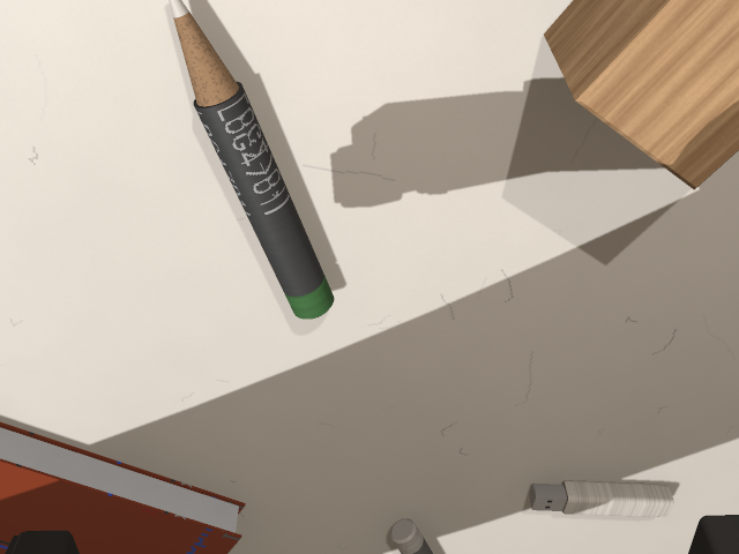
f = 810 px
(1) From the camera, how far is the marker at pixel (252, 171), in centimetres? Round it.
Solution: 21 cm.
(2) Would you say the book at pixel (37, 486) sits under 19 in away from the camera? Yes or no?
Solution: Yes.
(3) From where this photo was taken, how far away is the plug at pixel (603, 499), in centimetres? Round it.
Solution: 30 cm.
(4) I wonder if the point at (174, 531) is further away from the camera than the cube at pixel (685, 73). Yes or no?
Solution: Yes.
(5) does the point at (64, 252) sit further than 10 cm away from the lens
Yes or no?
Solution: Yes.
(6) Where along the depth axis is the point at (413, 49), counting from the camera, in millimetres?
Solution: 202 mm.
